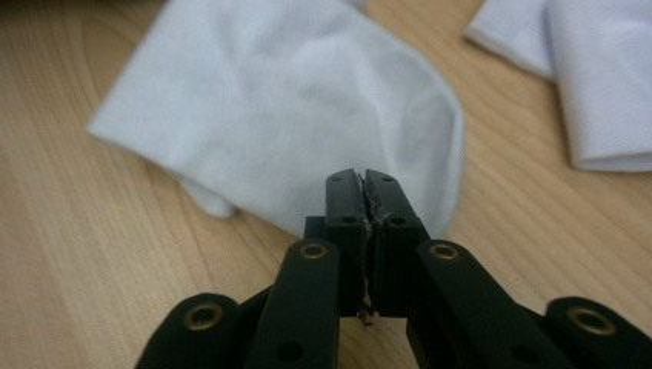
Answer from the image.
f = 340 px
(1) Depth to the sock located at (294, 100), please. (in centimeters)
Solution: 11.9cm
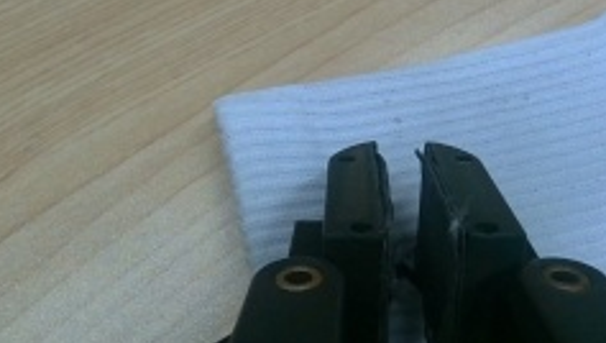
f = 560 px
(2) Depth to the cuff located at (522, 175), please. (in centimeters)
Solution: 11.8cm
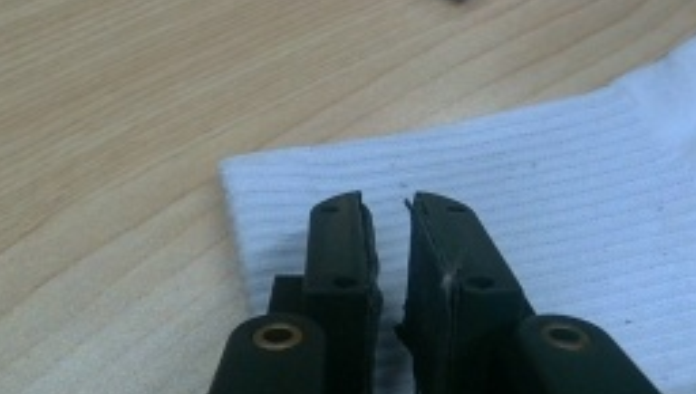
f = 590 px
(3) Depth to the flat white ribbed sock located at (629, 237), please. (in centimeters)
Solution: 12.9cm
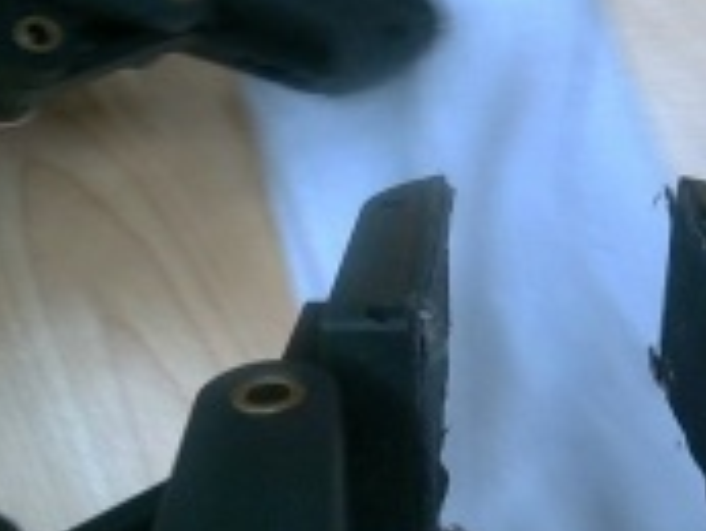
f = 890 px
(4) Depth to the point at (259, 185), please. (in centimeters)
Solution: 17.5cm
